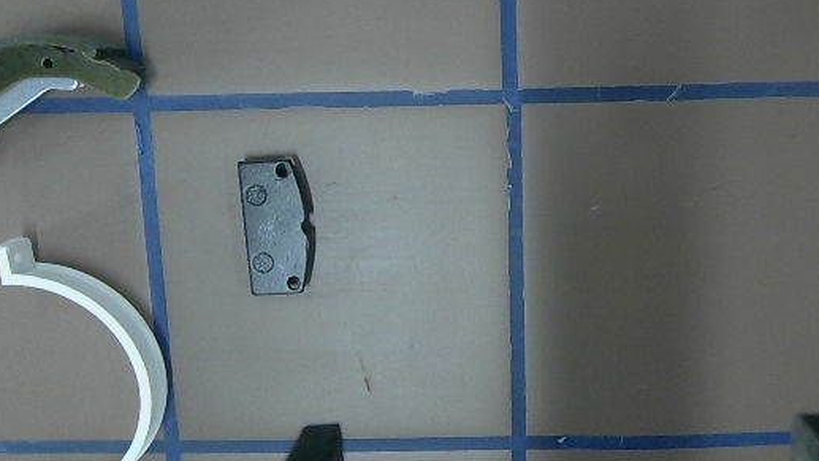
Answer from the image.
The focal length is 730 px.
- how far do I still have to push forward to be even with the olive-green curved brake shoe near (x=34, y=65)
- 29.9 centimeters
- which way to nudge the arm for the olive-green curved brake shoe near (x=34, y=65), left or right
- left
